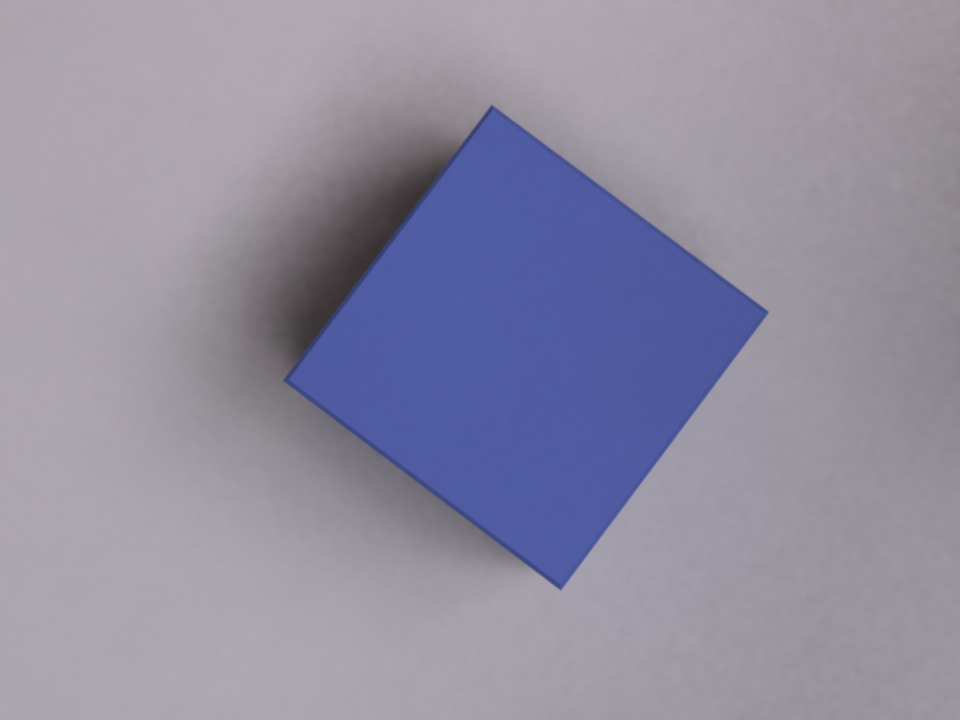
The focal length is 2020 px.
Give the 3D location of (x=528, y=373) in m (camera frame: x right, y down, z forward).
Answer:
(0.008, 0.002, 0.330)

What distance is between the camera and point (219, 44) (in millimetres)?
390

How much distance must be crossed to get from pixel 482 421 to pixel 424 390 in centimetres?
1.1

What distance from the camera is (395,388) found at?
0.33m

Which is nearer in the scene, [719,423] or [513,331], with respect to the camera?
[513,331]

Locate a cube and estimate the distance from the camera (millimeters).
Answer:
(526, 347), 330 millimeters

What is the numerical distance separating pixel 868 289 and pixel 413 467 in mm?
108

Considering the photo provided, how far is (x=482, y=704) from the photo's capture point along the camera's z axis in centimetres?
38.4

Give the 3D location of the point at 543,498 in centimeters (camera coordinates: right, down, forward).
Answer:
(1.0, 2.3, 32.9)

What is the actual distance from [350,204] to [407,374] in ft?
0.22

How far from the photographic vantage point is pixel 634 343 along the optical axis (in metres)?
0.33

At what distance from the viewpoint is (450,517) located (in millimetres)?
386

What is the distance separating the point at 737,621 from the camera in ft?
1.26

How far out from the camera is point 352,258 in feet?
1.27

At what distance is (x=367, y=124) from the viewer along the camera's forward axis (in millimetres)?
389

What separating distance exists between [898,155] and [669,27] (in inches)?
1.99

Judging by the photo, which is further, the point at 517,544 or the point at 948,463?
the point at 948,463
